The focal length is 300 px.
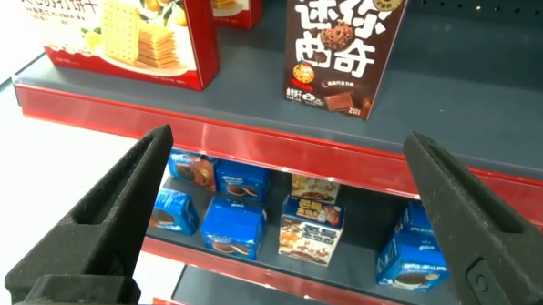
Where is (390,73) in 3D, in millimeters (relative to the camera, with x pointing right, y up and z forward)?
(134, 89, 340)

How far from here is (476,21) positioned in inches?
16.85

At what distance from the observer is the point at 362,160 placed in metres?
0.275

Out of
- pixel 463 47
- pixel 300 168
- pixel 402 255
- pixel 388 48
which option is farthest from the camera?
pixel 402 255

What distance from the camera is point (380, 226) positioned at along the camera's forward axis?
2.047 feet

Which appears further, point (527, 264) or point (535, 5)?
point (535, 5)

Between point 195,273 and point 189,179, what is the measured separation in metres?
0.387

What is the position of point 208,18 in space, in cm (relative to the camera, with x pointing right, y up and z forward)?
(-6.2, 13.0, 28.9)

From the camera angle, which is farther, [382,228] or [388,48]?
[382,228]

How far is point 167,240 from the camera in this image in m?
0.597

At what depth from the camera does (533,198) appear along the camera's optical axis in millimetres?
260

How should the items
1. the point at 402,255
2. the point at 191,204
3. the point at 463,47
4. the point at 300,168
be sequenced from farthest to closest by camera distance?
the point at 191,204, the point at 402,255, the point at 463,47, the point at 300,168

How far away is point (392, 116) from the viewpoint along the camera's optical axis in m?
0.294

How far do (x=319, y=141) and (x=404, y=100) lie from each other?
10.8cm

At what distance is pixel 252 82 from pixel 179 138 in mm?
98

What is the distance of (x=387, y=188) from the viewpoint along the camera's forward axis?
0.283 m

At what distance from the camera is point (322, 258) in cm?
55.4

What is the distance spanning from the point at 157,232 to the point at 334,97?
490 millimetres

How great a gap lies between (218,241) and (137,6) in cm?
41.6

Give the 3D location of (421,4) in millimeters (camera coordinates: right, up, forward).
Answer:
(221, 220, 445)

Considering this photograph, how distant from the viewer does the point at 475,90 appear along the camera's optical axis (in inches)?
12.81

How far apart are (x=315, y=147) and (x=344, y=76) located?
6.8 centimetres
